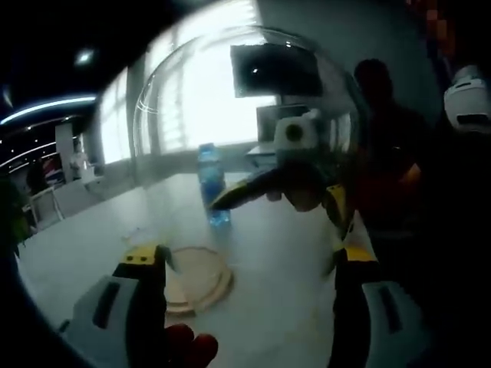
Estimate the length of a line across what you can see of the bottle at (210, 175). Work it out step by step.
Physical size ~ 20.8 cm
Opposite edges: (205, 144), (220, 224)
Size in pixels = sqrt((220 - 205)**2 + (224 - 144)**2) = 81 px
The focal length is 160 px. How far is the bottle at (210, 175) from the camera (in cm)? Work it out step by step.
Distance from the camera = focal length * physical size / size in pixels = 160 * 20.8 / 81 = 41.1 cm
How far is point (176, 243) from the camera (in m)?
0.34
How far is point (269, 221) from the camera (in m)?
0.41
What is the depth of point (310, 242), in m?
0.30
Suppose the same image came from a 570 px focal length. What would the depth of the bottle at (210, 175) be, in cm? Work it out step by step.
Distance from the camera = focal length * physical size / size in pixels = 570 * 20.8 / 81 = 146.4 cm
